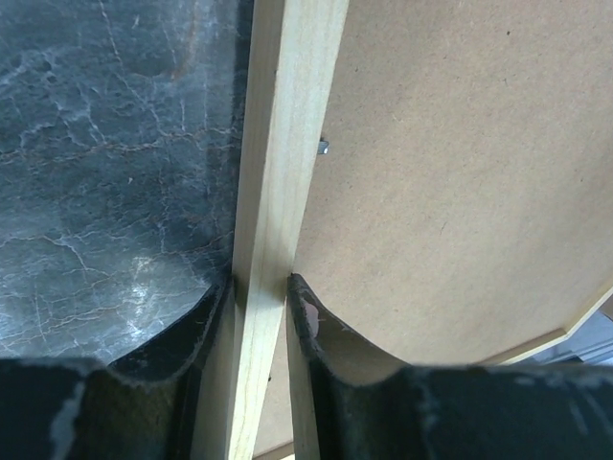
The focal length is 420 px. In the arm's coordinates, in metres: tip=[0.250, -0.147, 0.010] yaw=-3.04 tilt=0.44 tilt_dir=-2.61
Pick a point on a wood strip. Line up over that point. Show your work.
Wood strip: at (295, 24)
Going straight down, the gripper lands at: (258, 282)
Offset right in the image ≈ 0.007 m
Offset up in the image ≈ 0.087 m
Image right, in the arm's axes = (cos(yaw), sin(yaw)) = (cos(-3.04), sin(-3.04)) = (-0.995, -0.101)
Image up, in the arm's axes = (-sin(yaw), cos(yaw)) = (0.101, -0.995)
Move = offset right · image right + offset up · image up = 0.007 · (-0.995, -0.101) + 0.087 · (0.101, -0.995) = (0.002, -0.087) m
Goal = tip + move = (0.250, -0.147) + (0.002, -0.087) = (0.252, -0.234) m
Length of the move = √(0.002² + (-0.087)²) = 0.087 m
Already lined up (within 0.02 m)? 0.087 ≥ 0.02, so no
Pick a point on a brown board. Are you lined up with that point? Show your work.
Brown board: at (485, 210)
Going straight down, the gripper lands at: (258, 282)
Offset right in the image ≈ 0.108 m
Offset up in the image ≈ 0.000 m
Image right, in the arm's axes = (cos(yaw), sin(yaw)) = (cos(-3.04), sin(-3.04)) = (-0.995, -0.101)
Image up, in the arm's axes = (-sin(yaw), cos(yaw)) = (0.101, -0.995)
Move = offset right · image right + offset up · image up = 0.108 · (-0.995, -0.101) + 0.000 · (0.101, -0.995) = (-0.107, -0.011) m
Goal = tip + move = (0.250, -0.147) + (-0.107, -0.011) = (0.143, -0.158) m
Length of the move = √((-0.107)² + (-0.011)²) = 0.108 m
Lined up (within 0.02 m)? 0.108 ≥ 0.02, so no
